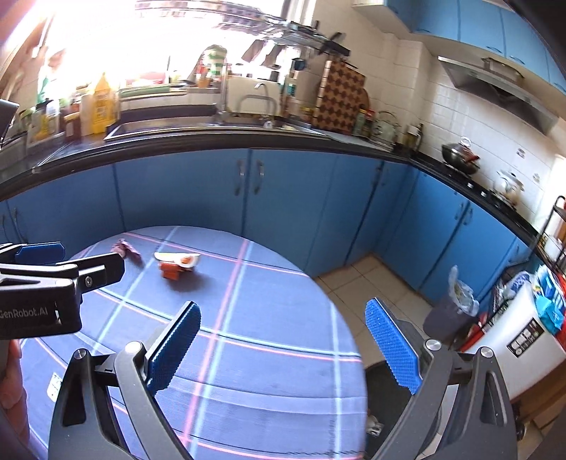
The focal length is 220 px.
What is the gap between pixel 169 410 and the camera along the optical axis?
0.548 feet

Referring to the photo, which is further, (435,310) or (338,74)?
(435,310)

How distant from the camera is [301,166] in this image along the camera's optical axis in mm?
710

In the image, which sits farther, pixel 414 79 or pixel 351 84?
pixel 414 79

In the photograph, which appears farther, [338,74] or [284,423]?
[338,74]

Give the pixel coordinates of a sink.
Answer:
(212, 121)

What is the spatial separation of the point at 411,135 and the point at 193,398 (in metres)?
1.87

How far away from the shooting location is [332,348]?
11.12 inches

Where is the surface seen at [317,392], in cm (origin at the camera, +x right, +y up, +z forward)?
(4.4, -19.2, 22.4)

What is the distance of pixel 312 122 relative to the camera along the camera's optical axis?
1.08 m

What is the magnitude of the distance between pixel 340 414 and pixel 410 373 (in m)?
0.21

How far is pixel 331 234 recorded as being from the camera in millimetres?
1067

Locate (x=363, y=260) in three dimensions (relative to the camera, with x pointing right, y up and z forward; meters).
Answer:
(0.587, -0.147, 1.497)

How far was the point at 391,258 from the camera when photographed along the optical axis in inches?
56.21

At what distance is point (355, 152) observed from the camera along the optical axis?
2.700 feet

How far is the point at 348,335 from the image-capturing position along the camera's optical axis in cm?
30.4

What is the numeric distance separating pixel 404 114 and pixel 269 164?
1387 millimetres

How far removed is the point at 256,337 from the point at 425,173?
1.32 metres
